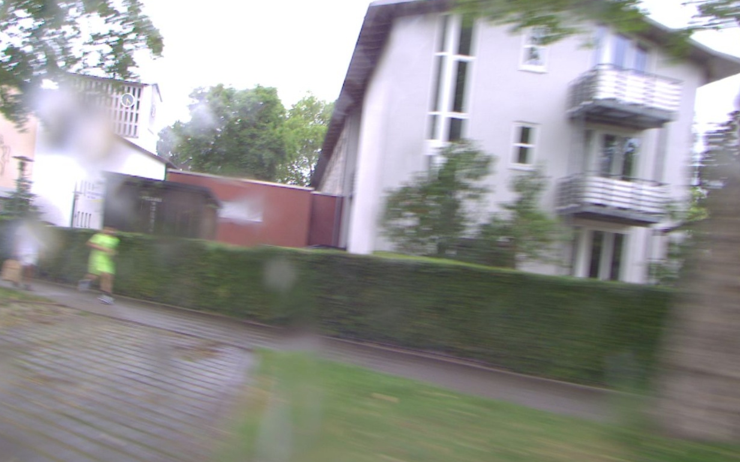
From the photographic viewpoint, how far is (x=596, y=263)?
22.6m

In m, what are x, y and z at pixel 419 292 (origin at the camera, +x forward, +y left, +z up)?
(9.72, -0.80, -0.98)

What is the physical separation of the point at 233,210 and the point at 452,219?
14.6m

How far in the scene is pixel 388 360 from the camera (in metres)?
8.79

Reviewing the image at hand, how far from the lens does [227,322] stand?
1166 cm

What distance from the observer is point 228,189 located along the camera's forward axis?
86.1 feet

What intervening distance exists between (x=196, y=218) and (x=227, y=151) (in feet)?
111

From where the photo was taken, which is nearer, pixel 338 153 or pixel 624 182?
pixel 624 182

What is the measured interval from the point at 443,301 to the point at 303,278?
9.19ft

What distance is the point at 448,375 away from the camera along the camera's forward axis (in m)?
7.97

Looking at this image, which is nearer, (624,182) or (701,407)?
(701,407)

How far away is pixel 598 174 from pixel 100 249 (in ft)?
42.0

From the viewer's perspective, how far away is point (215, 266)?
39.4 ft

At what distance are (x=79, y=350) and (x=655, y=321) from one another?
24.6 ft

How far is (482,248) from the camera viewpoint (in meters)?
13.1

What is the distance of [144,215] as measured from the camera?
16593 millimetres

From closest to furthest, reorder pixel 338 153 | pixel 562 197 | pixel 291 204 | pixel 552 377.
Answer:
pixel 552 377
pixel 562 197
pixel 291 204
pixel 338 153

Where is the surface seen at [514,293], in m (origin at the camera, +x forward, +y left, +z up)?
(8.98, -2.17, -0.91)

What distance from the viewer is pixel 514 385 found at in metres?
7.92

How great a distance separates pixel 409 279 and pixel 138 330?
4.43 m

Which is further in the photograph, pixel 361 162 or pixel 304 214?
pixel 304 214

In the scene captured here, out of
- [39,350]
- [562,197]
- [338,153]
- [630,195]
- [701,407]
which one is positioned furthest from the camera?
[338,153]

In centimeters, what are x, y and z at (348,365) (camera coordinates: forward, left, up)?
(747, 27, -166)
